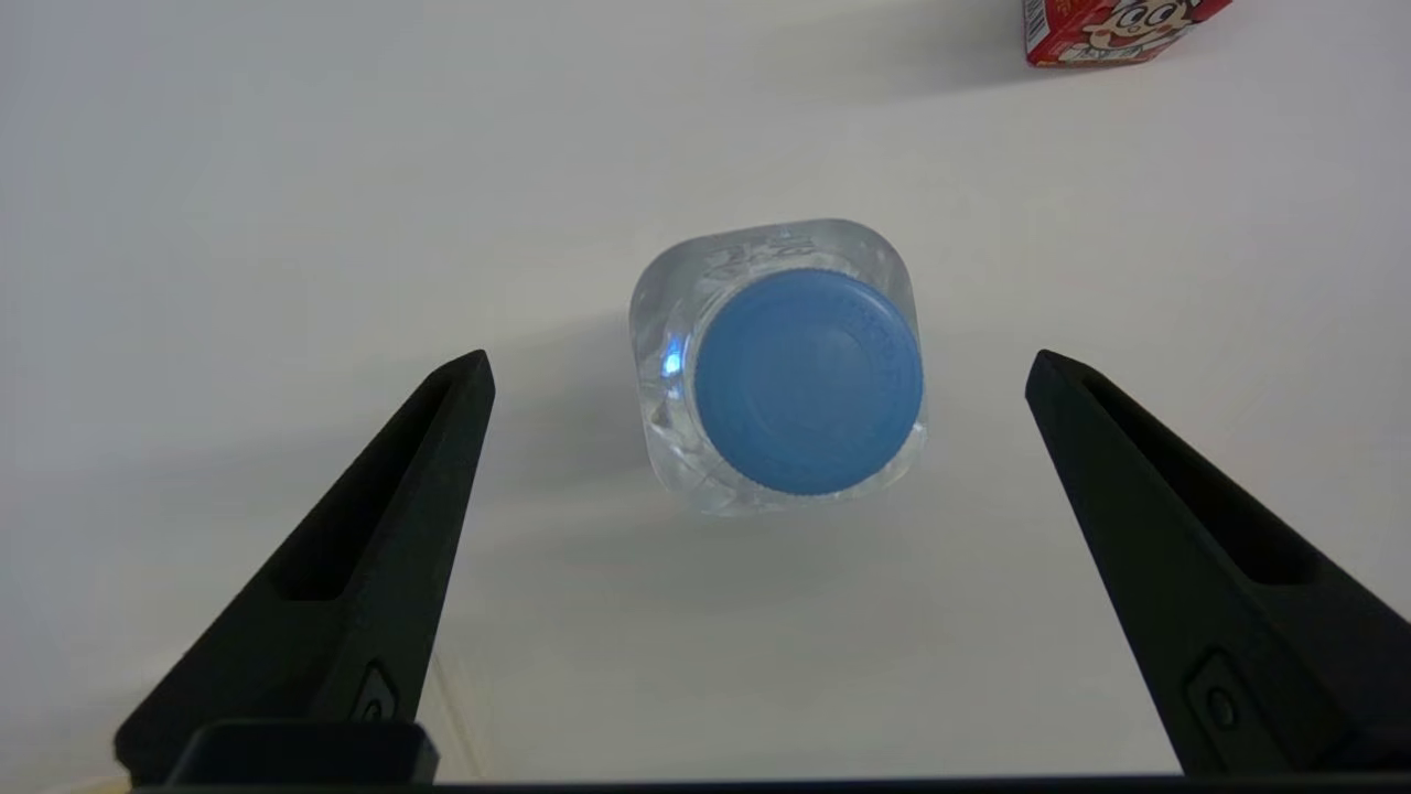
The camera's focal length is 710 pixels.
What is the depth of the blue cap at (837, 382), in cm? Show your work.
Physical size ≈ 3.1 cm
Edge pixels: (695, 382), (922, 382)
Size in pixels = 922 − 695 = 227 px
Distance from the camera = focal length × physical size / size in pixels = 710 × 3.1 / 227 = 9.7 cm
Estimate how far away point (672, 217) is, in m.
0.268
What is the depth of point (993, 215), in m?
0.268
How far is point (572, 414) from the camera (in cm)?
27.3
